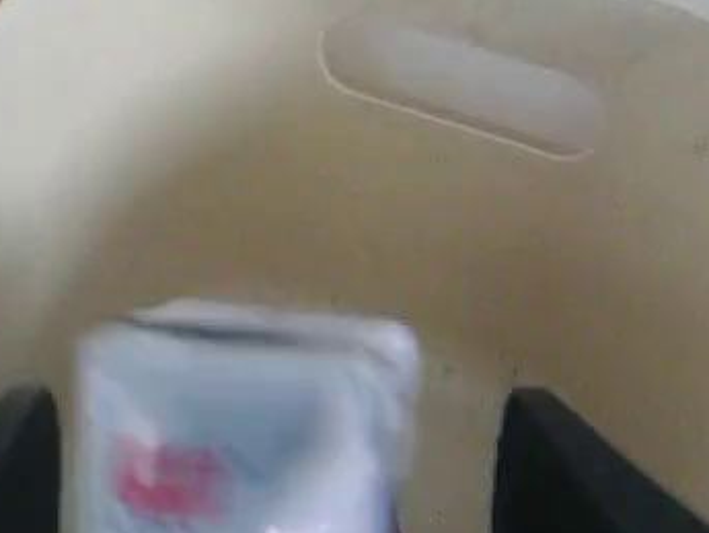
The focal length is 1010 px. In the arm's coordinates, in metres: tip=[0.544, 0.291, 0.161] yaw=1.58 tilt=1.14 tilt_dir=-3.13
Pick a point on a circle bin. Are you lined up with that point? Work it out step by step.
Circle bin: at (253, 99)
Spot straight below the gripper: (289, 454)
Error right in the picture ≈ -0.010 m
Error up in the picture ≈ 0.164 m
Picture right, in the arm's axes = (cos(yaw), sin(yaw)) = (cos(1.58), sin(1.58)) = (-0.009, 1.000)
Picture up, in the arm's axes = (-sin(yaw), cos(yaw)) = (-1.000, -0.009)
Move = error right · picture right + error up · picture up = -0.010 · (-0.009, 1.000) + 0.164 · (-1.000, -0.009) = (-0.164, -0.011) m
Goal = tip + move = (0.544, 0.291) + (-0.164, -0.011) = (0.380, 0.280) m
Distance to move = √((-0.164)² + (-0.011)²) = 0.164 m
Lined up (within 0.02 m)? 0.164 ≥ 0.02, so no
